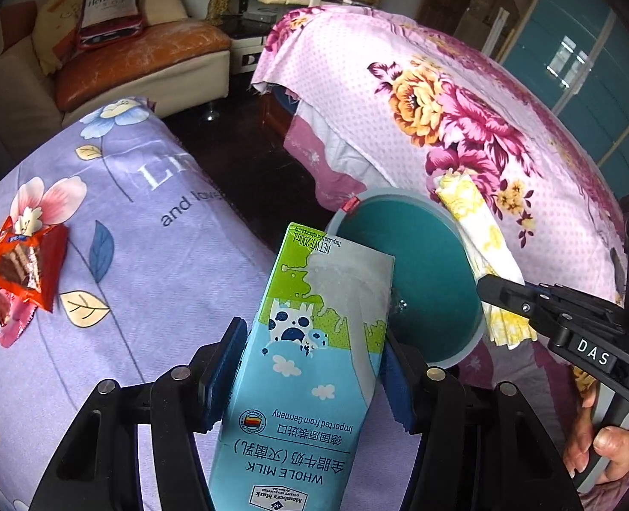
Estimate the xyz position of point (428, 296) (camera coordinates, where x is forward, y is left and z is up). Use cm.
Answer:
(41.8, -19.6, -7.0)

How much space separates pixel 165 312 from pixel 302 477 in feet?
0.47

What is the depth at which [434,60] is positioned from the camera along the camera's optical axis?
0.37 m

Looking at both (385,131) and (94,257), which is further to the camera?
(385,131)

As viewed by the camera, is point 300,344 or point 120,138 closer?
point 300,344

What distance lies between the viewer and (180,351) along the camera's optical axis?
5.95 inches

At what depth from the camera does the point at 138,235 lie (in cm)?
18.1

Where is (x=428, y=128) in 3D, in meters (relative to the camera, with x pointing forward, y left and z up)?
(0.342, -0.175, 0.194)

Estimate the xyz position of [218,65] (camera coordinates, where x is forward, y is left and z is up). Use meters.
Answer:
(0.722, 0.339, 0.690)

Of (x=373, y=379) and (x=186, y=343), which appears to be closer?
(x=373, y=379)

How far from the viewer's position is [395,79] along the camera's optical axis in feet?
1.11

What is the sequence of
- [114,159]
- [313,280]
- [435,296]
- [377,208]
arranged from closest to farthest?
[313,280] → [114,159] → [377,208] → [435,296]

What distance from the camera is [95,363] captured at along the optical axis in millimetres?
127

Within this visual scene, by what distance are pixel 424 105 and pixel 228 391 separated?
0.42 meters

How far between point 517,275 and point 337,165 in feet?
1.47

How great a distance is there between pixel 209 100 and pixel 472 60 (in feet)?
3.28

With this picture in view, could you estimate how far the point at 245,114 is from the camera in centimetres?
106.5

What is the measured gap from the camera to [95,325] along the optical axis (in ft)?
0.46

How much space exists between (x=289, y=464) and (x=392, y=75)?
46.9 cm

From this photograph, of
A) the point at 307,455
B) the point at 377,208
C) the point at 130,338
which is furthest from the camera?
the point at 377,208

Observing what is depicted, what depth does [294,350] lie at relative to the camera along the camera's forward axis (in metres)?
0.09

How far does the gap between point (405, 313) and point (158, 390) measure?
1.491ft

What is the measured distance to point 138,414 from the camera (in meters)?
0.06
